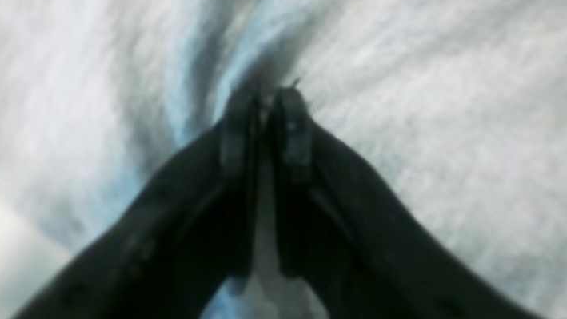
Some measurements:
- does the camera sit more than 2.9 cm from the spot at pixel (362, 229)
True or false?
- True
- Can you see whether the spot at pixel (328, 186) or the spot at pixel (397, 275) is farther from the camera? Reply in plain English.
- The spot at pixel (328, 186) is deeper.
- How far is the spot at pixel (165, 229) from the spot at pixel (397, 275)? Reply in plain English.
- Roughly 3.8 cm in a straight line.
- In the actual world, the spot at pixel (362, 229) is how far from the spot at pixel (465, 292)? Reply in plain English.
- ~1.8 cm
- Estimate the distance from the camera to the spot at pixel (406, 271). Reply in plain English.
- Around 6.4 cm.
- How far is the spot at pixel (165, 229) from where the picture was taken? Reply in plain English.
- Around 7.3 cm.
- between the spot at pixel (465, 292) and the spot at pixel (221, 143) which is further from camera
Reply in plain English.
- The spot at pixel (221, 143), it's more distant.
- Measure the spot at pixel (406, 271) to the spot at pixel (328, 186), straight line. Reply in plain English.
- 2.5 cm
